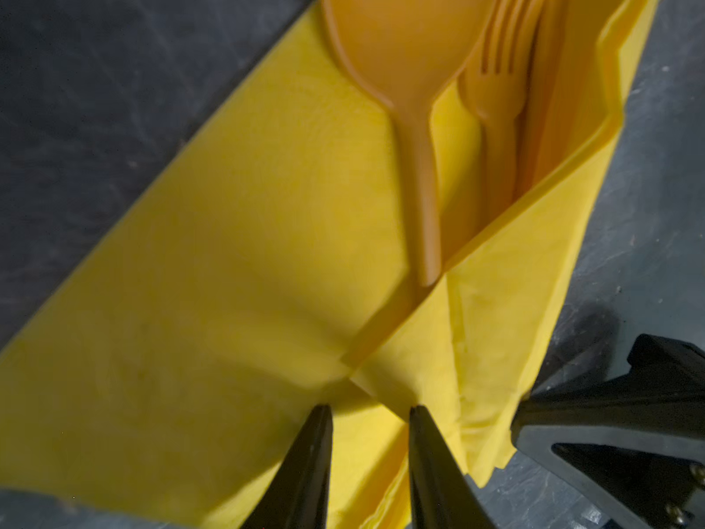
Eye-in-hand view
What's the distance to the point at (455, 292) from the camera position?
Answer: The point at (455, 292) sits about 8.7 cm away.
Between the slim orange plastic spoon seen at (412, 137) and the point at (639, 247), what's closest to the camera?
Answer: The slim orange plastic spoon seen at (412, 137) is nearer.
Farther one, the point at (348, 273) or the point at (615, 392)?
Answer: The point at (615, 392) is further.
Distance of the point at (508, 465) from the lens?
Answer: I'd estimate 15.9 cm.
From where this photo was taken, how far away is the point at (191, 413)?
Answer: Roughly 8.2 cm.
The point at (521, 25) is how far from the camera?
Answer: About 7.3 cm from the camera.
